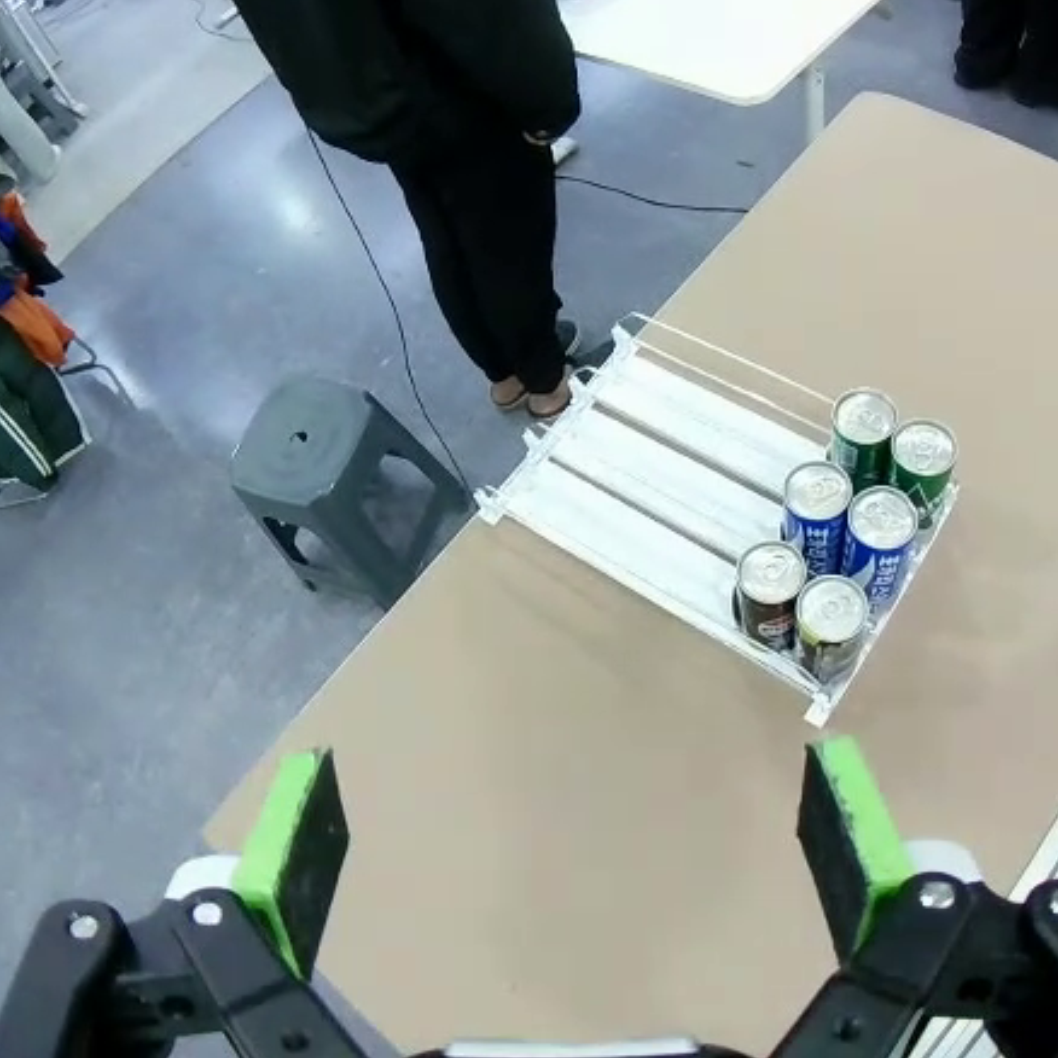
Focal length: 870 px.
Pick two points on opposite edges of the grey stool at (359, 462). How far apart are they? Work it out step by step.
Physical size ≈ 27.1 cm
Edge pixels: (309, 531), (393, 416)
Apparent size = √((393 − 309)² + (531 − 416)²) = 142 px
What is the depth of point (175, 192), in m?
2.889
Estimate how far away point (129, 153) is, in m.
3.154
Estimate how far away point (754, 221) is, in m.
0.962
